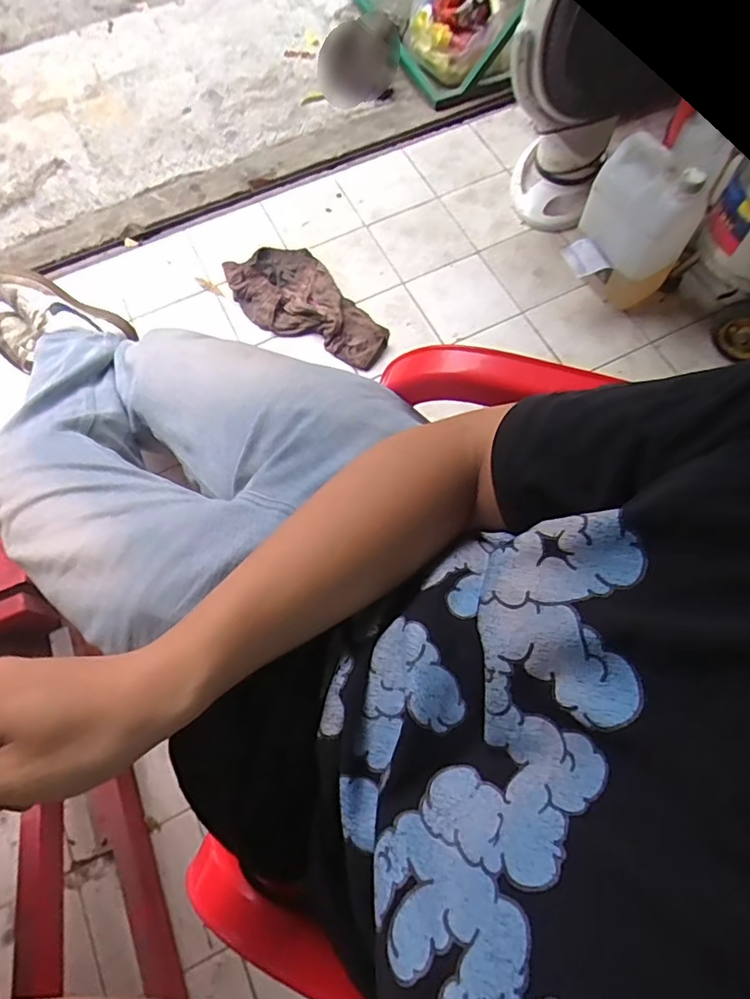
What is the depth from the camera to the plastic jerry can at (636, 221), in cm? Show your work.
Opposite edges: (673, 154), (592, 288)
Actual span across the line of sight ≈ 30.6 cm
Apparent span = √((673 − 592)² + (288 − 154)²) = 157 px
Focal length ≈ 560 px
Distance from the camera = focal length × actual span ÷ apparent span = 560 × 30.6 ÷ 157 = 109.1 cm
